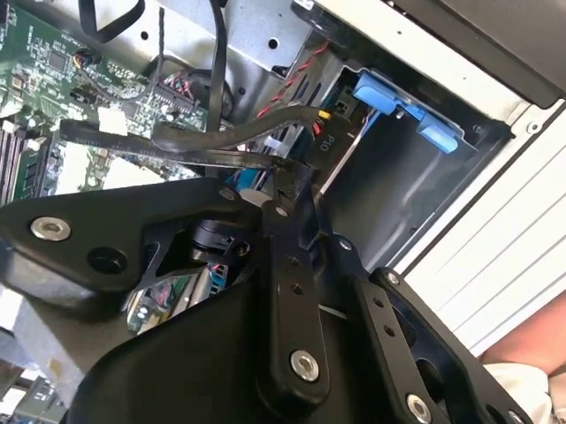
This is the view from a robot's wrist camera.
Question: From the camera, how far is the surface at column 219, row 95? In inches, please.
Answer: Approx. 7.5 inches.

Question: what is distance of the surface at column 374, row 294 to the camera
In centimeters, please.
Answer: Approx. 9.3 centimeters.

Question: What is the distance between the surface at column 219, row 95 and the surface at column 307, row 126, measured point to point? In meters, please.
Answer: Approx. 0.071 meters.

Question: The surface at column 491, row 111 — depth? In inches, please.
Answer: Approx. 4.9 inches.

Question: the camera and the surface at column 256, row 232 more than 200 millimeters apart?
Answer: No.

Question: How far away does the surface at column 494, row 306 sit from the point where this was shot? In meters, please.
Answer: Approx. 0.394 meters.

